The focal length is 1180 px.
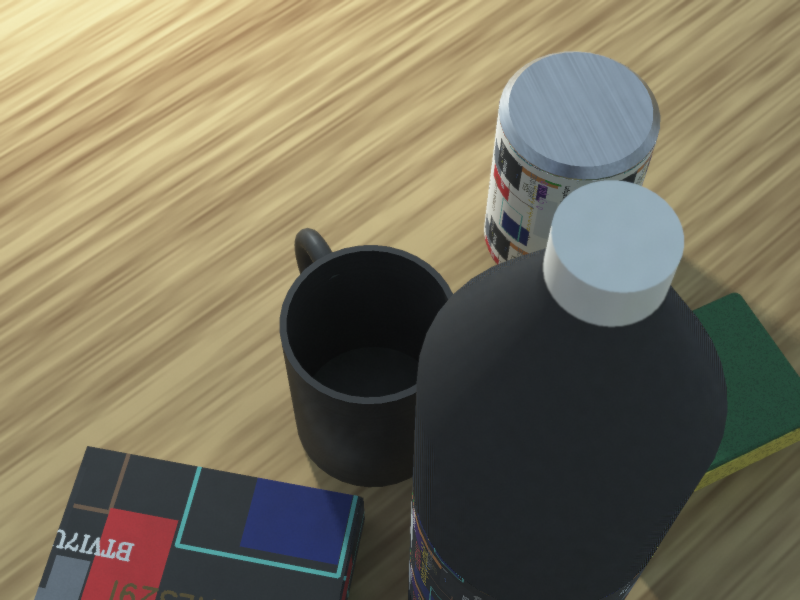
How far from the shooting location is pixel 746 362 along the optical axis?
56.2cm

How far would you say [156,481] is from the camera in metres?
0.533

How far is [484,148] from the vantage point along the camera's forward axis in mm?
662

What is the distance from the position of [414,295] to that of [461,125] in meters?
0.166

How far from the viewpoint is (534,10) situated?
2.339ft

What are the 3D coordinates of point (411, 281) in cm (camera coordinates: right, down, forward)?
(0.5, -0.8, 52.9)

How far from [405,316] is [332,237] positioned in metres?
0.092

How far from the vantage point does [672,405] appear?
0.984 ft

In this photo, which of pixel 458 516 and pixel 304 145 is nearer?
pixel 458 516

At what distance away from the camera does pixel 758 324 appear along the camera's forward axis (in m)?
0.572

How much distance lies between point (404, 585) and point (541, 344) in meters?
0.282

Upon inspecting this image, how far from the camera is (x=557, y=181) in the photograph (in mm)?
528

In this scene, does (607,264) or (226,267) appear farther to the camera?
(226,267)

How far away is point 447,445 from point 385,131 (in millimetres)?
373

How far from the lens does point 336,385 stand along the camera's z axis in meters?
0.586

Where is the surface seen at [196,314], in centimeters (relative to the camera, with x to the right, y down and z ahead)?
(-10.5, 0.7, 61.0)

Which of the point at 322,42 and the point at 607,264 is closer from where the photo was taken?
the point at 607,264

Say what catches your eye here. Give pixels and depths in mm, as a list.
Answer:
- can [563,142]: 528 mm
- bottle [563,411]: 293 mm
